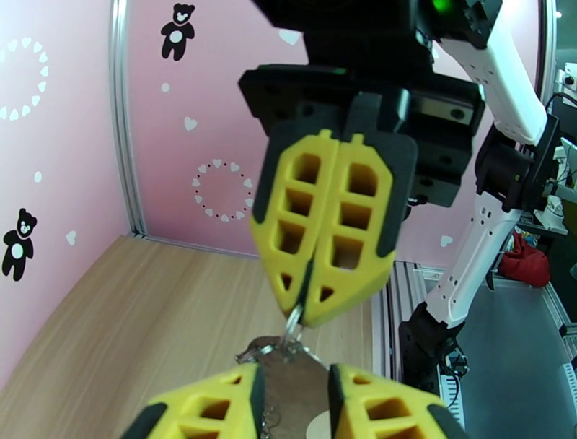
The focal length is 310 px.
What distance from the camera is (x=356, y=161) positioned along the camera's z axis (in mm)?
93

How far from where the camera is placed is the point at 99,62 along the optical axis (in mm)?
541

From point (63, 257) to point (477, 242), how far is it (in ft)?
2.675

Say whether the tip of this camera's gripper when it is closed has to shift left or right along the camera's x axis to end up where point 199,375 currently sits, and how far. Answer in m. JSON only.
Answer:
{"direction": "left", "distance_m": 0.165}

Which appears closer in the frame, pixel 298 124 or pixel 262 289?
pixel 298 124

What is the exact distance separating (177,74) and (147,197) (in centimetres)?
36.1

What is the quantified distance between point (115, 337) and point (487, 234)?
2.137ft

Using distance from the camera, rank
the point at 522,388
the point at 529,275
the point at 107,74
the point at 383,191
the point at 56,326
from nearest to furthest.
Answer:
the point at 383,191
the point at 522,388
the point at 56,326
the point at 107,74
the point at 529,275

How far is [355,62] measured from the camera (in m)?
0.110

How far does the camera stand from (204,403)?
0.069 meters

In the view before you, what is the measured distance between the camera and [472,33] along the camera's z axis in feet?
0.417

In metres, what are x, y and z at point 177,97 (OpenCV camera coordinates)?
(-0.286, -0.310, 0.637)

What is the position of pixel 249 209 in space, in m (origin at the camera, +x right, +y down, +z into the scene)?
(-0.116, -0.043, 0.755)

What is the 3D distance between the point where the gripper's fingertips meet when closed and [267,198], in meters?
0.060

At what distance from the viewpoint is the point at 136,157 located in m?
0.732

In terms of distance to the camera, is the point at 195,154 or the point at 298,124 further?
the point at 195,154

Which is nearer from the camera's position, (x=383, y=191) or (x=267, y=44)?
(x=383, y=191)

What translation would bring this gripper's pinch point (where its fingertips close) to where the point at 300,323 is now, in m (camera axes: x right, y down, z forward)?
(-0.001, -0.016, 0.008)

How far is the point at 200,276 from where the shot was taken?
65.6cm

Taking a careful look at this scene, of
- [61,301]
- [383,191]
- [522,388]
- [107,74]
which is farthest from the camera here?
[107,74]

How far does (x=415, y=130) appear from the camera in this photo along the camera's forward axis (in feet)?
0.367

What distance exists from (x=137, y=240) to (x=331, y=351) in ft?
1.944

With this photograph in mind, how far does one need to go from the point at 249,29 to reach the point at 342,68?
56.7cm

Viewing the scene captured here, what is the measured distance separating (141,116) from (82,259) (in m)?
0.399

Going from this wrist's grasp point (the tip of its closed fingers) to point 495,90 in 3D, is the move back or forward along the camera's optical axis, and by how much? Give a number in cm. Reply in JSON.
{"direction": "forward", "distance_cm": 10.9}

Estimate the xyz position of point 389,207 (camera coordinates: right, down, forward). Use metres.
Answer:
(0.029, -0.006, 0.089)

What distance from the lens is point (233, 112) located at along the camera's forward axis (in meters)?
0.639
